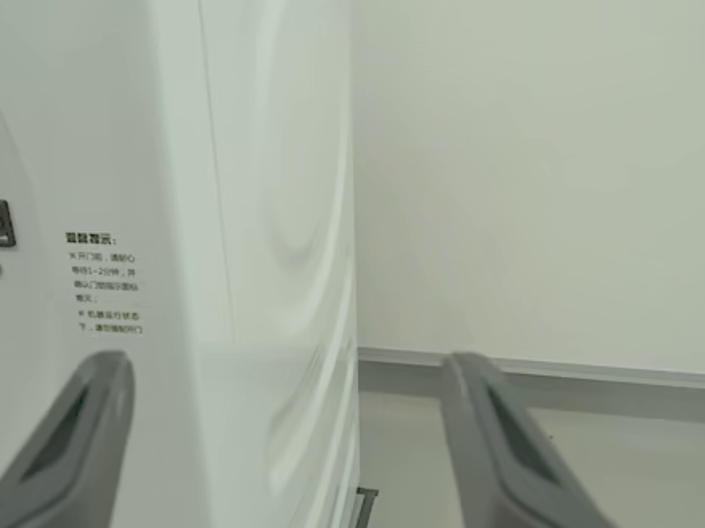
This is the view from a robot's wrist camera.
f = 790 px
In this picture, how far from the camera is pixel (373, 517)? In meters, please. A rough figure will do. Roughly 0.88 meters from the viewpoint.
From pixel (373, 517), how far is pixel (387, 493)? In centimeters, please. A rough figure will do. Just about 5 centimeters.
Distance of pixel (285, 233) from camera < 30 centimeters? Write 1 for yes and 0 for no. 0
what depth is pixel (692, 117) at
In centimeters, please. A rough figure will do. Around 88 centimeters.
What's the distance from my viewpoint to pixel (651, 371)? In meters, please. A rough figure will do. 1.00 meters.
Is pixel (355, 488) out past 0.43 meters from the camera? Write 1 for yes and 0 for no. 1
